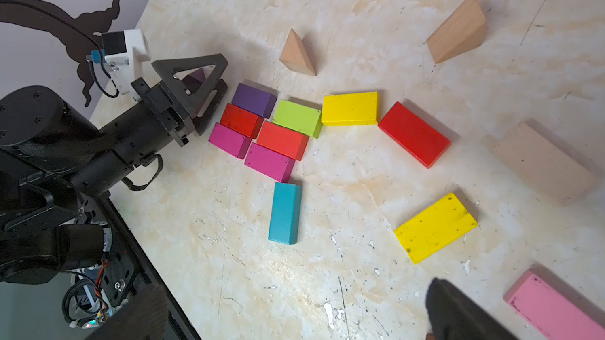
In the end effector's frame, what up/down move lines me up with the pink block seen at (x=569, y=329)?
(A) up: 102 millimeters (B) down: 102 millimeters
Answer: B
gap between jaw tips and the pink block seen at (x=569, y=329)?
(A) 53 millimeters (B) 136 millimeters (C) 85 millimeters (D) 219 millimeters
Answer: D
